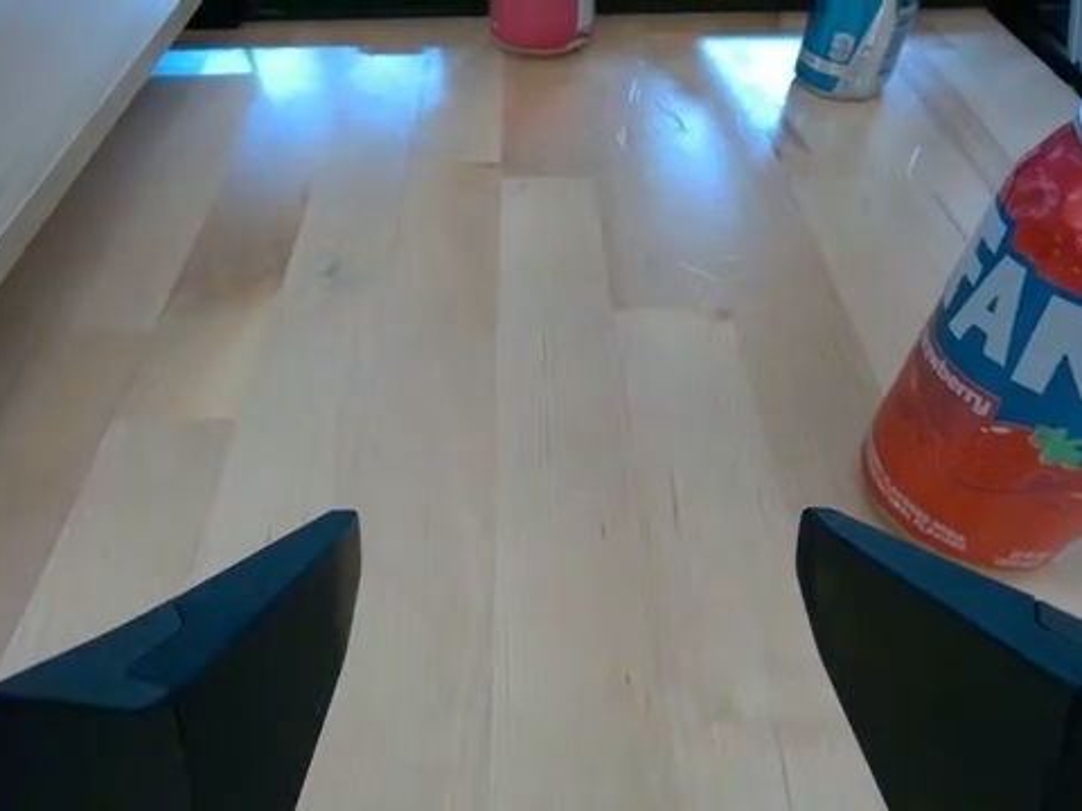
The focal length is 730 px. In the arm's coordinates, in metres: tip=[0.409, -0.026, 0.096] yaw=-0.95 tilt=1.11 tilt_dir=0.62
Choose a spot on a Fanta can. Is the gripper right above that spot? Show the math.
Fanta can: at (1056, 363)
Where the gripper would land: (545, 767)
Offset right in the picture ≈ 0.113 m
Offset up in the picture ≈ 0.056 m
Picture right, in the arm's axes = (cos(yaw), sin(yaw)) = (cos(-0.95), sin(-0.95)) = (0.582, -0.813)
Picture up, in the arm's axes = (-sin(yaw), cos(yaw)) = (0.813, 0.582)
Move = offset right × picture right + offset up × picture up = 0.113 × (0.582, -0.813) + 0.056 × (0.813, 0.582) = (0.111, -0.059) m
Goal = tip + move = (0.409, -0.026) + (0.111, -0.059) = (0.520, -0.085) m
Length of the move = √(0.111² + (-0.059)²) = 0.126 m
Lined up (within 0.02 m)? 0.126 ≥ 0.02, so no
